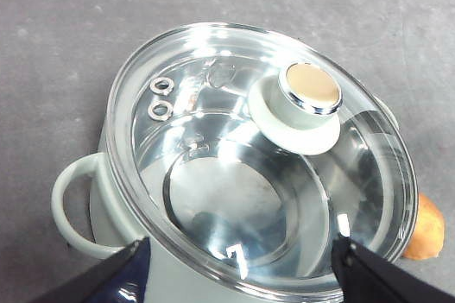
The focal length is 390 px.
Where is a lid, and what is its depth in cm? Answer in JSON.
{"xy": [249, 211], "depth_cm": 39.2}
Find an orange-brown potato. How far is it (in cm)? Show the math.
Pixel: (428, 235)
Edge pixels: (420, 259), (435, 205)
Size in the image = √((435 - 420)² + (259 - 205)²) = 56 px
Physical size ≈ 6.2 cm
Depth = focal length · physical size / size in the image = 390 · 6.2 / 56 = 43.2 cm
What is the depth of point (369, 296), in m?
0.103
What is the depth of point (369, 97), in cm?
36.0
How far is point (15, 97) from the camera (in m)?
0.398
